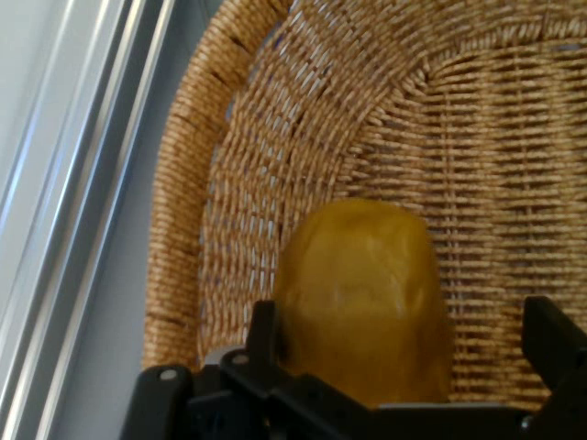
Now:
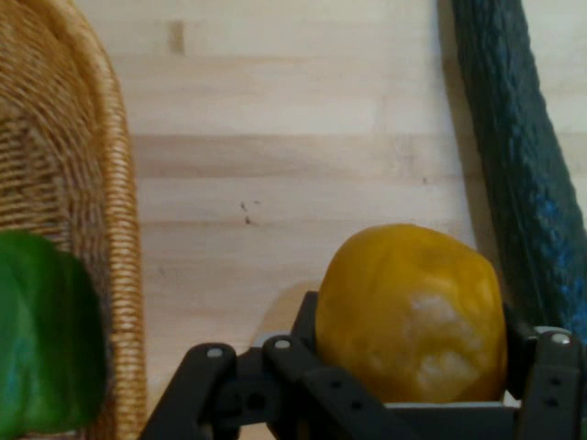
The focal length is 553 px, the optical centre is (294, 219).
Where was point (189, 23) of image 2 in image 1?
out of view
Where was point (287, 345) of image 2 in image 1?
on the gripper
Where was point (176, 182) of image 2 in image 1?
out of view
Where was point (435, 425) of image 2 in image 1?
on the gripper
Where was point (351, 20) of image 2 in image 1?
out of view
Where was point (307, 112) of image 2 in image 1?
out of view
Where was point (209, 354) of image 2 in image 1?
on the gripper
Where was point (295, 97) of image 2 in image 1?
out of view
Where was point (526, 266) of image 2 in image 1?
out of view
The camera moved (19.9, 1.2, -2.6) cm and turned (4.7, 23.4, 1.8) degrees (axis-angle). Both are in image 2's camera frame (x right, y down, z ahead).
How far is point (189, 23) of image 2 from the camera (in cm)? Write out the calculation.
Match in image 1: out of view, so can't triangulate
Estimated depth: about 32.1 cm
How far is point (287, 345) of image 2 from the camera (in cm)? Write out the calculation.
Match in image 1: it moves with the camera, so can't triangulate
Estimated depth: about 13.6 cm
